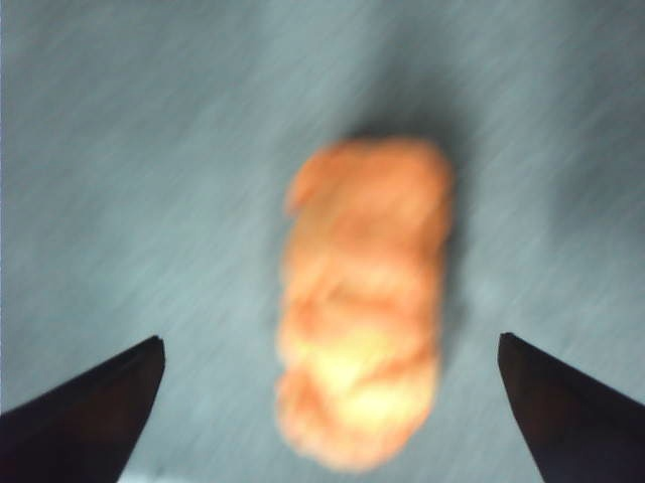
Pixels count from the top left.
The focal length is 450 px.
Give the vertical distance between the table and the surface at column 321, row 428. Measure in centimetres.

Relative to the table, the height of the surface at column 321, row 428 is 4.6 cm.

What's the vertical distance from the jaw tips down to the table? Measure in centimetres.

The tool tip's height over the table is 6.5 cm.

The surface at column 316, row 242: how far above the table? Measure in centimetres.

The surface at column 316, row 242 is 3.9 cm above the table.

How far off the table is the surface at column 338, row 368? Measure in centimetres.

The surface at column 338, row 368 is 4.8 cm above the table.

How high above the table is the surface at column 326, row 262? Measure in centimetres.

The surface at column 326, row 262 is 4.2 cm above the table.

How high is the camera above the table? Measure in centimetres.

The camera is 17.8 cm above the table.

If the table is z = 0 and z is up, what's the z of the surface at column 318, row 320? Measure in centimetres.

Measured up from the table, the surface at column 318, row 320 is at 4.6 cm.

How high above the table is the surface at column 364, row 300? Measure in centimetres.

The surface at column 364, row 300 is 4.5 cm above the table.

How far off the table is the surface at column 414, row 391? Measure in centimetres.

Measured up from the table, the surface at column 414, row 391 is at 4.2 cm.

